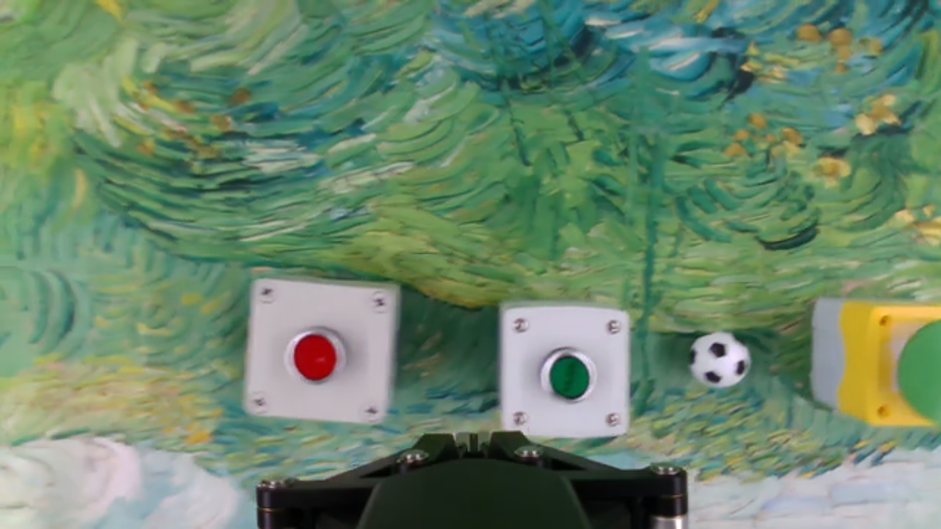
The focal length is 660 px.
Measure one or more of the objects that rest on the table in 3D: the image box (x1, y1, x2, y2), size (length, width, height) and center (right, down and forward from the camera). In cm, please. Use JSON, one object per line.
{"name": "small soccer ball", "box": [690, 332, 751, 388], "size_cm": [3.4, 3.0, 3.2], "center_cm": [15.3, 5.9, 41.6]}

